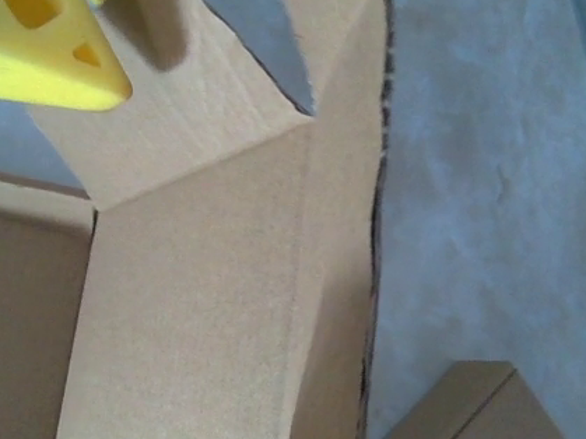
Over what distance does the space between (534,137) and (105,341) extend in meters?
0.344

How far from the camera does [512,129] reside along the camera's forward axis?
0.397m

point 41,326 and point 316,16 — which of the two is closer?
point 316,16

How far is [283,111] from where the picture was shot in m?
0.132

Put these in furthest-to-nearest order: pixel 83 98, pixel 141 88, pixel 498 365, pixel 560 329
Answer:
pixel 560 329, pixel 498 365, pixel 141 88, pixel 83 98

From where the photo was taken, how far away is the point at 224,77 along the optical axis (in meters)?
0.132

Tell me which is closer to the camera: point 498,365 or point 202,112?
point 202,112

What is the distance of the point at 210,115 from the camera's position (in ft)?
0.462

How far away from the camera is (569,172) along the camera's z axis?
409 millimetres

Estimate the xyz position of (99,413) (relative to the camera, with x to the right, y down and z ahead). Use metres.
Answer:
(-0.061, 0.061, 0.168)

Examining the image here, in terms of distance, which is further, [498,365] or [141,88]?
[498,365]

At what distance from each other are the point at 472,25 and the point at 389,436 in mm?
289

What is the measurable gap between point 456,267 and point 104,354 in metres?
0.252

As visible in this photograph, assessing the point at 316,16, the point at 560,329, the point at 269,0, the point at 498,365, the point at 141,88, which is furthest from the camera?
the point at 560,329

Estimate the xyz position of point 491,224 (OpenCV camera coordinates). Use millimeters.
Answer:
(136, 4, 375)

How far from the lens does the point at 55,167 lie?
0.288 metres

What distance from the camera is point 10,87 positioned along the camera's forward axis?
4.49 inches

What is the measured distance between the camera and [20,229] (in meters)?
0.263

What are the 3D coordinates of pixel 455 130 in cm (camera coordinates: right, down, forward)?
(11.1, -6.0, 37.9)

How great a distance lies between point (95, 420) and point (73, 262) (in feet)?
0.384

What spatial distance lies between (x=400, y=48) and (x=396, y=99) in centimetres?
3.7

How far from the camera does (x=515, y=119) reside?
40.0cm

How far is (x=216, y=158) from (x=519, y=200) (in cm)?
29.9
